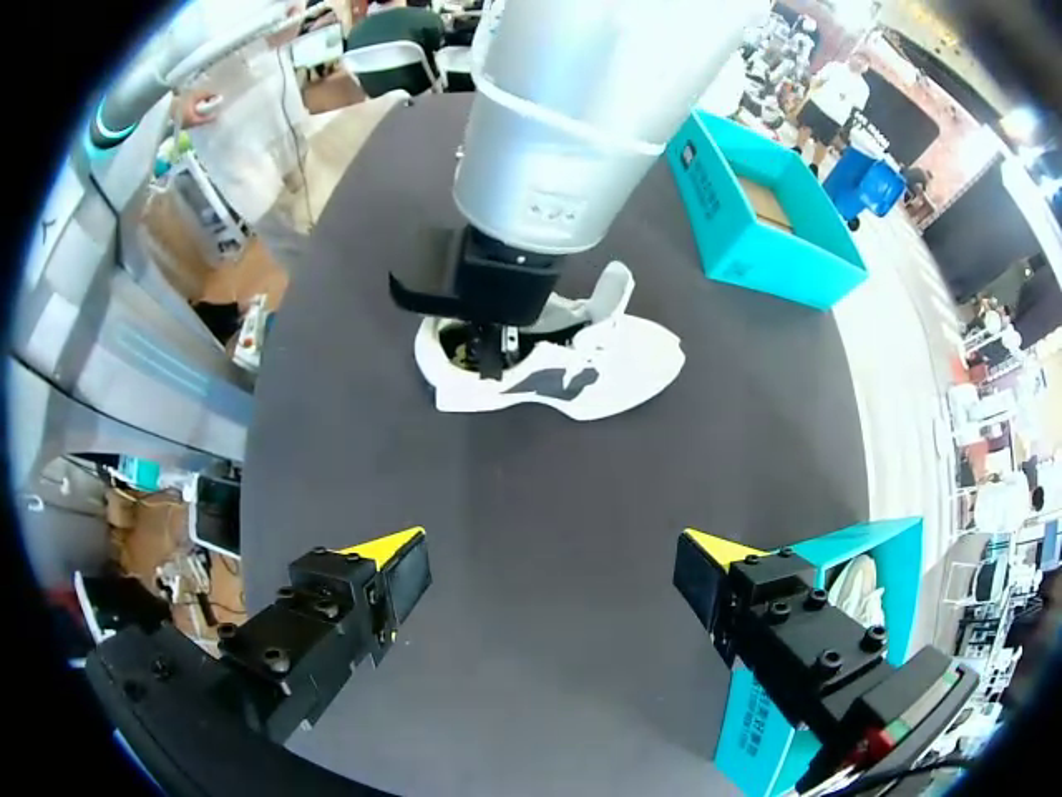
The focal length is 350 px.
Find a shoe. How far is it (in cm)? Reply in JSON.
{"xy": [599, 361], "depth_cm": 32.9}
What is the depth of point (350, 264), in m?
0.412
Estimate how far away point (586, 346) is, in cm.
30.7
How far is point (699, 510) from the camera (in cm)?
38.1
